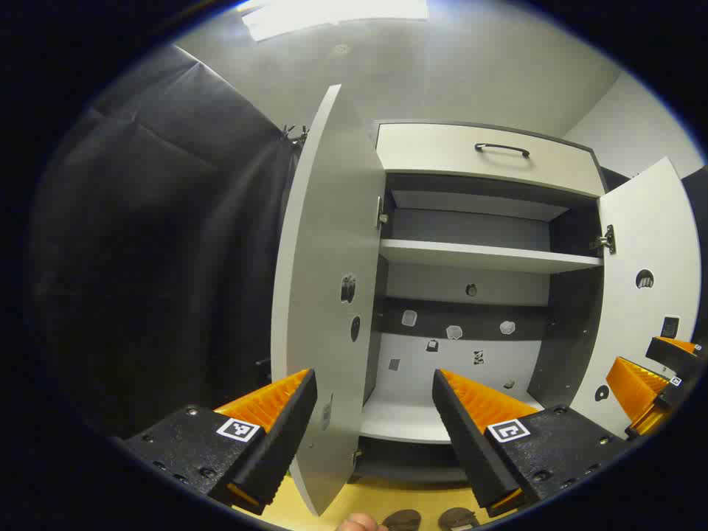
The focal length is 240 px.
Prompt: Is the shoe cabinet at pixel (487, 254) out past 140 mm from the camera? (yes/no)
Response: Yes.

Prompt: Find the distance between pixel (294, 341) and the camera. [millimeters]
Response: Approximately 174 mm.

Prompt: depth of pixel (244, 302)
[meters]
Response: Approximately 0.69 m.

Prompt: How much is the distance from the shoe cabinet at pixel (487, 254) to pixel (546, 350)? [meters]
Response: Approximately 0.42 m.

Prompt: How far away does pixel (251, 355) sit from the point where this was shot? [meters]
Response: Approximately 0.70 m.

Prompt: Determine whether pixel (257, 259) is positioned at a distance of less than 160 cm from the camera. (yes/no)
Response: Yes.

